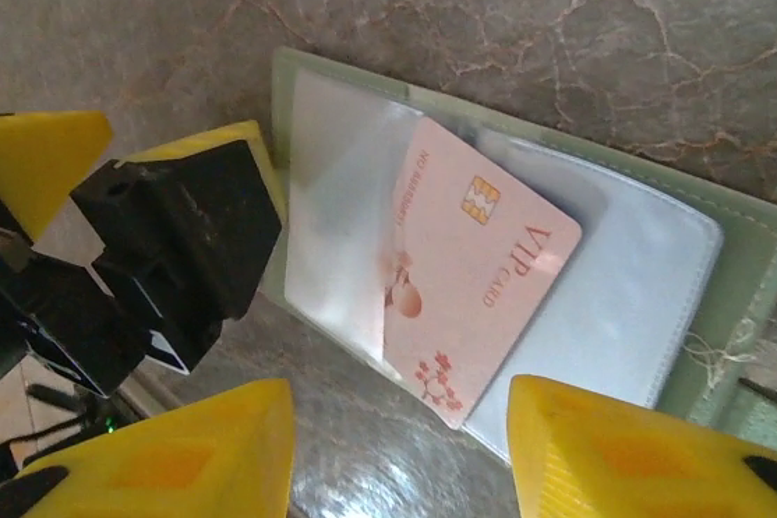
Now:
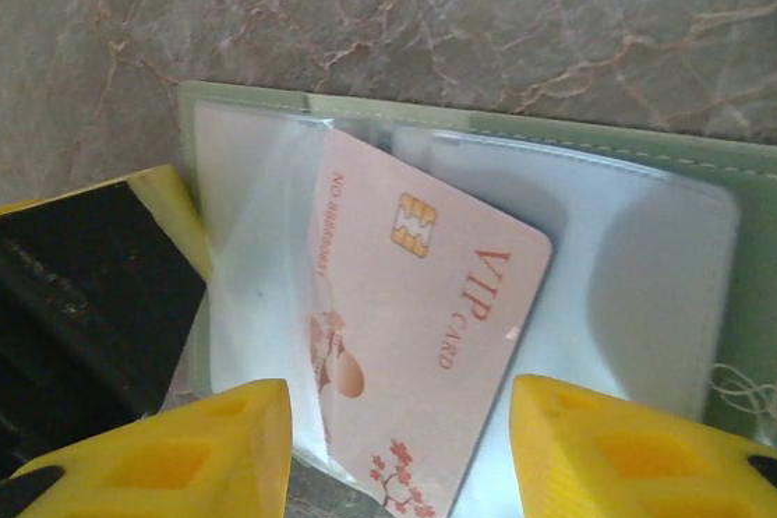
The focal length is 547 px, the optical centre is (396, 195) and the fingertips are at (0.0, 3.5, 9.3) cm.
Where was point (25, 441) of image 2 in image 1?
[166, 326]
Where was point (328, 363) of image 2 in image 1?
[394, 290]
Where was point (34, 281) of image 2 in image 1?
[190, 214]
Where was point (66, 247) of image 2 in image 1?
[209, 191]
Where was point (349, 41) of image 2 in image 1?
[484, 59]
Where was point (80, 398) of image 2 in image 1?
[199, 300]
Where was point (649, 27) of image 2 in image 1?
[739, 131]
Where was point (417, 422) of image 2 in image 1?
[459, 342]
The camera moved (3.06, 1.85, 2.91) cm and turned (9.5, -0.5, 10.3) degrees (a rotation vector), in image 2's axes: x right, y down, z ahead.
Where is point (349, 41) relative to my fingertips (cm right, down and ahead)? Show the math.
In image 1: (484, 59)
Lens distortion: small
Without the rotation = (484, 59) rotated by (-9.5, 0.5, -10.3) degrees = (469, 138)
Shift in x = 469 - 349 = 120 px
Pixels from centre = 469 - 396 = 73 px
Depth = (focal length * move right - pixels from centre * move ahead) / shift = (547 * 3.06 - 73 * 2.91) / 120 = (1673.82 - 212.43) / 120 = 1461.39 / 120 = 12.2 cm
Right of the camera = (x - centre x) * depth / focal length = (349 - 396) * 12.2 / 547 = -1.0 cm
Down from the camera = (y - centre y) * depth / focal length = (41 - 195) * 12.2 / 547 = -3.4 cm
From the fingertips = (right, down, depth) - fingertips = (-1.0, -3.4, 12.2) - (0.0, 3.5, 9.3) = (-1.0, -6.9, 2.9) cm
Between the fingers? no
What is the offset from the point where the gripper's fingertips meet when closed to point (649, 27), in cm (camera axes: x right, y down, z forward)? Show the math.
In image 1: (739, 131)
Lens distortion: small
Without the rotation = (739, 131) rotated by (-9.5, 0.5, -10.3) degrees = (732, 161)
Shift in y = 161 - 27 = 134 px
Pixels from centre = 161 - 195 = -34 px
Depth = (focal length * move down - pixels from centre * move ahead) / shift = (547 * 1.85 - (-34) * 2.91) / 134 = (1011.95 - (-98.94)) / 134 = 1110.89 / 134 = 8.3 cm
Right of the camera = (x - centre x) * depth / focal length = (649 - 396) * 8.3 / 547 = 3.8 cm
Down from the camera = (y - centre y) * depth / focal length = (27 - 195) * 8.3 / 547 = -2.5 cm
From the fingertips = (right, down, depth) - fingertips = (3.8, -2.5, 8.3) - (0.0, 3.5, 9.3) = (3.8, -6.0, -1.0) cm
Between the fingers? no
